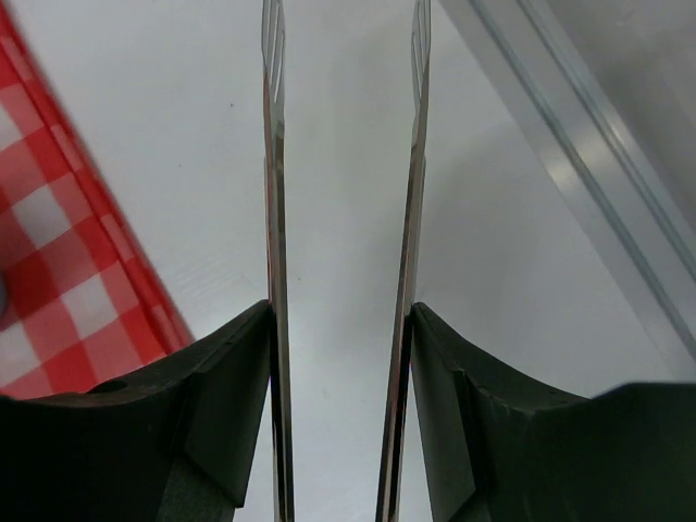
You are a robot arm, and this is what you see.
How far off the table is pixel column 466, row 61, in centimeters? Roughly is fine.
0
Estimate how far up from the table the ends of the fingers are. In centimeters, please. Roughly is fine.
12
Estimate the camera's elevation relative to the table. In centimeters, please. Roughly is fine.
27
